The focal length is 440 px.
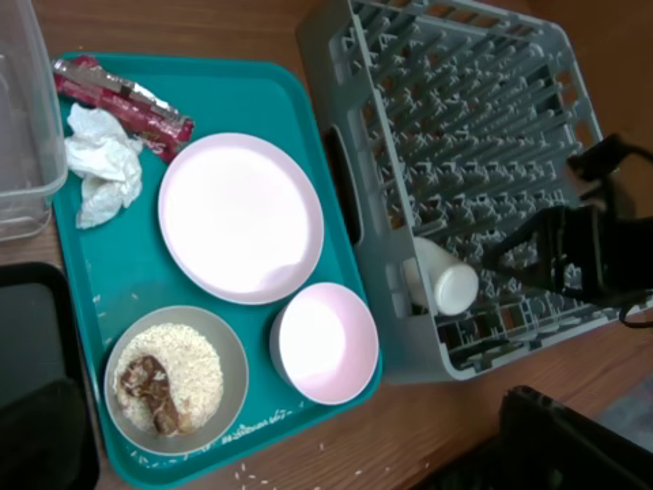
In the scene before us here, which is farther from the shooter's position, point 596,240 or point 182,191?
point 182,191

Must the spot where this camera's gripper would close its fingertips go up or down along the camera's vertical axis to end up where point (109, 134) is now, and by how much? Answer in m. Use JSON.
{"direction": "up", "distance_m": 0.137}

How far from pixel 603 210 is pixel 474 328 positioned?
261 mm

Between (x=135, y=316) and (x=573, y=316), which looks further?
(x=573, y=316)

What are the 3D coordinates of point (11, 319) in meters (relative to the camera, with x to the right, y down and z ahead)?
(-0.257, 0.061, 0.339)

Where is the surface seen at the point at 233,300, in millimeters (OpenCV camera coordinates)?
(-92, 54, 428)

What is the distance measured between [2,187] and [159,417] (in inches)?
9.35

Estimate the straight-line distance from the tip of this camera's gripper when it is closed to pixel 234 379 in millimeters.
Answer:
326

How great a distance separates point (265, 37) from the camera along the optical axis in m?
0.566

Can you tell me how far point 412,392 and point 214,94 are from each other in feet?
1.398

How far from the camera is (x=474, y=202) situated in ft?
2.140

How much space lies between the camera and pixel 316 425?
1.537 feet

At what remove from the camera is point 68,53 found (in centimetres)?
41.3

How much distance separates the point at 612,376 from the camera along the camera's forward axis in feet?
2.609

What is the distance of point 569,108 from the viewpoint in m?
0.792

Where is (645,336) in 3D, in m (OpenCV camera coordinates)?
(0.612, 0.177, 0.891)

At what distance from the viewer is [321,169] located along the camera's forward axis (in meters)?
0.542

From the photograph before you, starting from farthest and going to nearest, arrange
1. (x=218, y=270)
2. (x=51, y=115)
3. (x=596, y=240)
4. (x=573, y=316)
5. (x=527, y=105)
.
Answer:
(x=527, y=105) → (x=573, y=316) → (x=218, y=270) → (x=596, y=240) → (x=51, y=115)

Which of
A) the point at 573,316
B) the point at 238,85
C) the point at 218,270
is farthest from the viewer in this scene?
the point at 573,316

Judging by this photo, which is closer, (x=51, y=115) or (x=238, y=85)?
(x=51, y=115)

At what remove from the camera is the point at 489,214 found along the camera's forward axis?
2.166 feet

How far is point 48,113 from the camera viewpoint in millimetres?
303

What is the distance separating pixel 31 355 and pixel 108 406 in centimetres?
8.1

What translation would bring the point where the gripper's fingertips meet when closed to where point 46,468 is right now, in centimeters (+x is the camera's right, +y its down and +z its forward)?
(-4.4, 0.8, -1.6)

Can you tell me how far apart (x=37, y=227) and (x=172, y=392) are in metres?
0.184

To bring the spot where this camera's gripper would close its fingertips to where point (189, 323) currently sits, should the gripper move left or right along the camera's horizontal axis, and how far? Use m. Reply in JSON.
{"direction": "left", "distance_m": 0.118}

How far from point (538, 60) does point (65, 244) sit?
80.7cm
